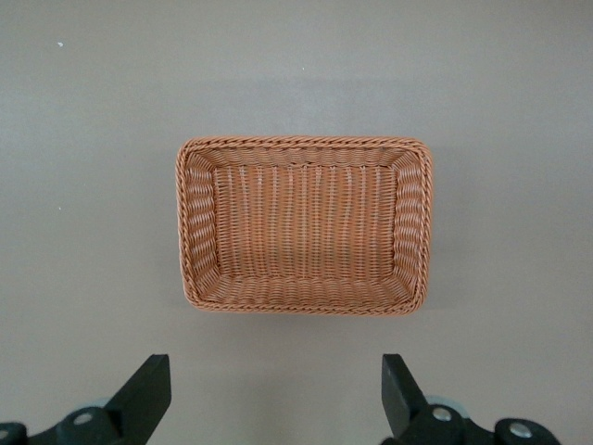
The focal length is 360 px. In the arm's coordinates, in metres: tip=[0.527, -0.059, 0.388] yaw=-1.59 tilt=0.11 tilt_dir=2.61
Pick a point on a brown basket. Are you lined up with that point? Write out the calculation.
Brown basket: at (308, 224)
Where the gripper would land: (307, 219)
Gap right in the picture: about 0.002 m
Gap up in the picture: about -0.008 m
Picture right, in the arm's axes = (cos(yaw), sin(yaw)) = (cos(-1.59), sin(-1.59)) = (-0.019, -1.000)
Picture up, in the arm's axes = (-sin(yaw), cos(yaw)) = (1.000, -0.019)
Move = gap right * picture right + gap up * picture up = 0.002 * (-0.019, -1.000) + (-0.008) * (1.000, -0.019) = (-0.008, -0.002) m
Goal = tip + move = (0.527, -0.059) + (-0.008, -0.002) = (0.519, -0.061) m
Distance to move = sqrt((-0.008)^2 + (-0.002)^2) = 0.008 m
Lined up (within 0.02 m)? 0.008 < 0.02, so yes
